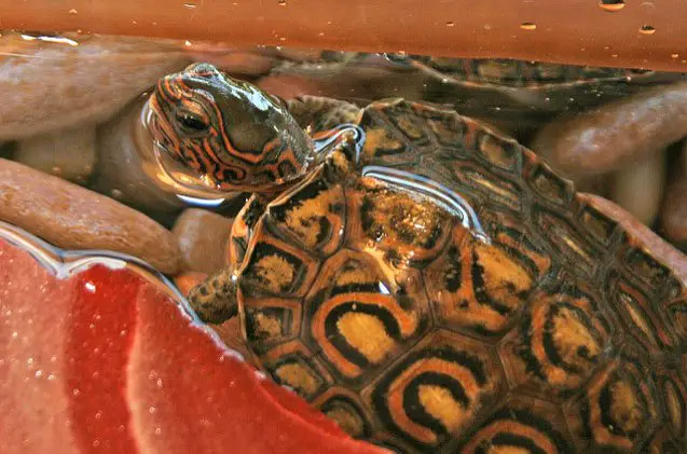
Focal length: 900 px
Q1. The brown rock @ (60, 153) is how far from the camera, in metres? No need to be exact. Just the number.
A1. 0.25

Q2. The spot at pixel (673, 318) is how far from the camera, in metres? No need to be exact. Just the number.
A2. 0.22

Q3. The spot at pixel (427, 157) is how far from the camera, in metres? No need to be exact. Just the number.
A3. 0.22

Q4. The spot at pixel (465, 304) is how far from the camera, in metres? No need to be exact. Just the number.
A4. 0.20

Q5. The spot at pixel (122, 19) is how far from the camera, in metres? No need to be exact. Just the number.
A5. 0.25

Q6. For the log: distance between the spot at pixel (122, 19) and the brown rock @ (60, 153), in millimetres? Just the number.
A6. 42

